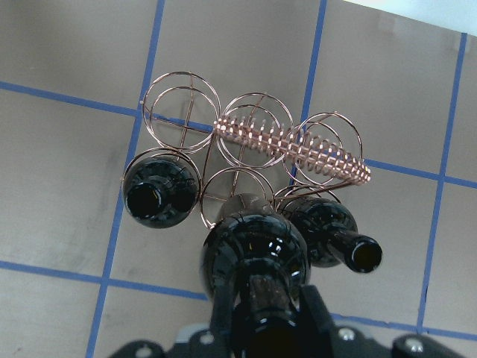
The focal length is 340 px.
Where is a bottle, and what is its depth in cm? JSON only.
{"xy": [159, 188], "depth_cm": 24.1}
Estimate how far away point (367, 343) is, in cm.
10.7
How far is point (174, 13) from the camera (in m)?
0.49
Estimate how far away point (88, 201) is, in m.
0.47
